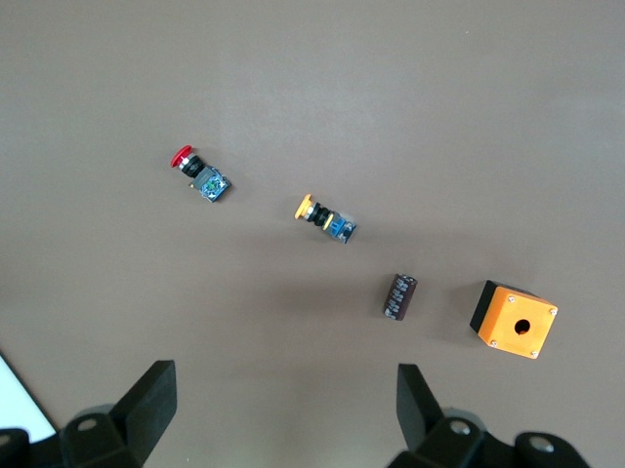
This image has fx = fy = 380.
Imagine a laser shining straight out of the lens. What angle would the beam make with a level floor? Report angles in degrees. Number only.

80

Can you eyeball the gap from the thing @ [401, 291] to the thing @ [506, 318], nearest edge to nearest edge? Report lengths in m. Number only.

0.10

